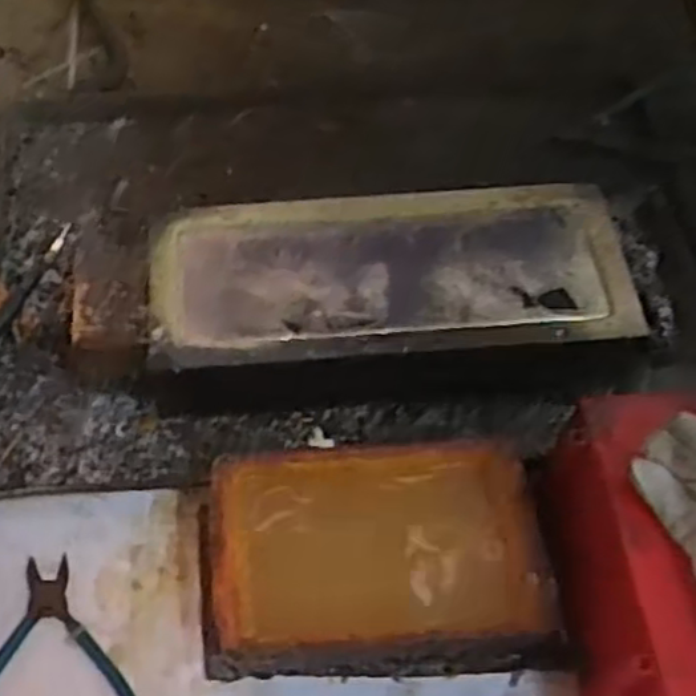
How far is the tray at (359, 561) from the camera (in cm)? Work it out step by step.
Edge pixels: (200, 570), (548, 556)
True span ≈ 22.7 cm
Apparent span = √((548 - 200)² + (570 - 556)²) = 348 px
Focal length ≈ 930 px
Distance from the camera = focal length · true span / apparent span = 930 · 22.7 / 348 = 60.7 cm
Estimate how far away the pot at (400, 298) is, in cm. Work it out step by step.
Edge pixels: (148, 313), (630, 272)
True span ≈ 36.5 cm
Apparent span = √((630 - 148)² + (313 - 272)²) = 484 px
Distance from the camera = focal length · true span / apparent span = 930 · 36.5 / 484 = 70.1 cm
